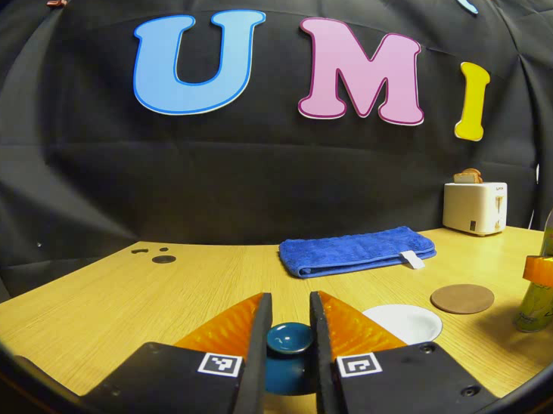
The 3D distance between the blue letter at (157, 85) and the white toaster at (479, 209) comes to 909 mm.
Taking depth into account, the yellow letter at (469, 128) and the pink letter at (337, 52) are 514 mm apart.
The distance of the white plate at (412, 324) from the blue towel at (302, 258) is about 299 mm.
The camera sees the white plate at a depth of 166 mm.
